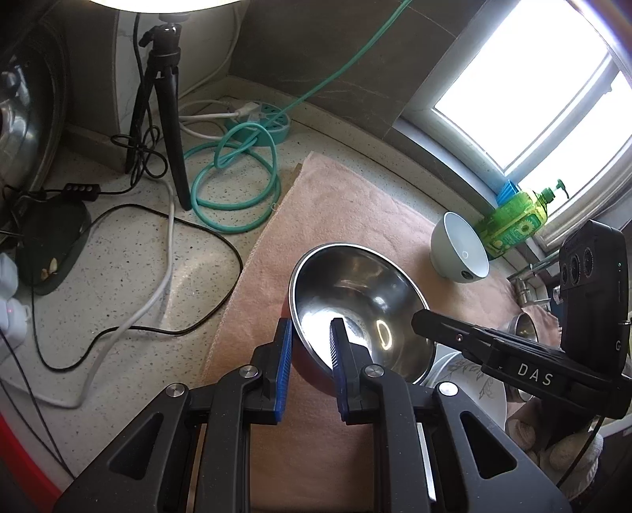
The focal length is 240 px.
Depth to the black tripod near 162,106, please. Answer: 15.9cm
I need to know: is pixel 158,344 nearer the camera than the green soap bottle near 513,220 is? True or false? Answer: true
Compared to pixel 149,143, how much farther from the lens is pixel 223,133? Answer: 14.5cm
Estimate how far the pink towel near 339,213 lies from the black tripod near 162,106 in the physical scene. Answer: 24.0cm
Estimate how far from the lens the pink towel near 339,213 is. Answer: 30.1cm
distance camera pixel 283,134 Answer: 37.3cm
Is pixel 497,326 less than 70cm out from the lens? True or false? Answer: true
How far does pixel 112,247 lie from the point of view of this shot? Answer: 20.4cm
